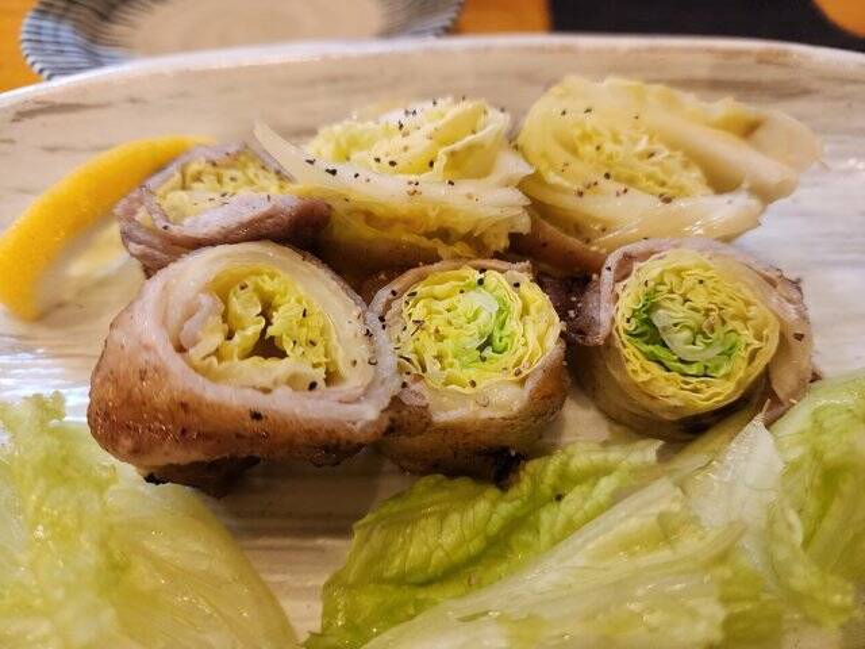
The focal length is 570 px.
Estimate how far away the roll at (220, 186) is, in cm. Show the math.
Opposite edges: (156, 201), (275, 166)
Actual span ≈ 3.9 cm
Apparent span = √((275 - 156)² + (201 - 166)²) = 124 px
Distance = focal length × actual span / apparent span = 570 × 3.9 / 124 = 17.9 cm
